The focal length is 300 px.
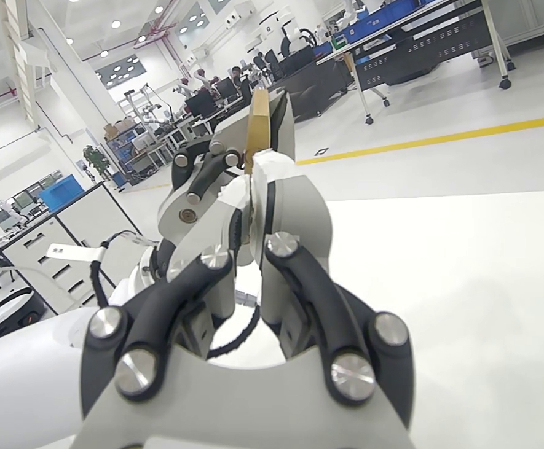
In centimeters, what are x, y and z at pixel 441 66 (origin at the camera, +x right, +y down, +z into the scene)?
(190.4, -175.0, 316.4)

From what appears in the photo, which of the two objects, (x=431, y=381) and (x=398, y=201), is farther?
(x=398, y=201)

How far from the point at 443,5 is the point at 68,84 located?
5345 mm

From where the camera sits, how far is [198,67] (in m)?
5.91

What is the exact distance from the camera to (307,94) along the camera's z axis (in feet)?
13.32

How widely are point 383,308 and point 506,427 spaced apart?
15.9 cm

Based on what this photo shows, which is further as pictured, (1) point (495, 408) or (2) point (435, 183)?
(2) point (435, 183)

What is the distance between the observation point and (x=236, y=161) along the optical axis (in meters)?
0.18

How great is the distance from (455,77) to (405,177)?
5.355 ft

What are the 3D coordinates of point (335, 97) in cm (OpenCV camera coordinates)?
(102.9, -198.4, 445.1)

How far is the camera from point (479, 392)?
11.20 inches

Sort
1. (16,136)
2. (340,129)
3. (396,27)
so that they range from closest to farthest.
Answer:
(396,27) → (340,129) → (16,136)

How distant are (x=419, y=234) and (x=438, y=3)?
90.63 inches

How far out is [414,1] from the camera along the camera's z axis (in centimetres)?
205.2

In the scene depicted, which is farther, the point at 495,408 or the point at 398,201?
the point at 398,201

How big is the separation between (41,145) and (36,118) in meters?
0.55

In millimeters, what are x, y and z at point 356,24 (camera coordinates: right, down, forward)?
(739, -1675, 2279)

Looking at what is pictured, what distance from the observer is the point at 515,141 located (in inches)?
63.26

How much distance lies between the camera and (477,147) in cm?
175.4

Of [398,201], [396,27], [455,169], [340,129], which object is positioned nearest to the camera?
[398,201]

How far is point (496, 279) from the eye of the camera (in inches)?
13.83

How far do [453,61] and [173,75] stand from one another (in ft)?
17.40

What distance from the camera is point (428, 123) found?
2308 millimetres
